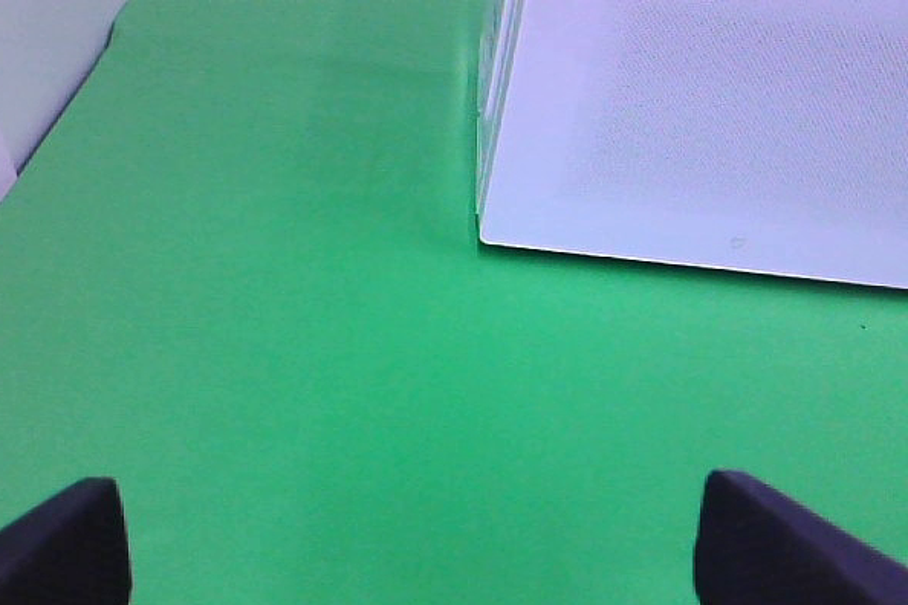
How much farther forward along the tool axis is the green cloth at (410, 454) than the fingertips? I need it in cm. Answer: 28.3 centimeters
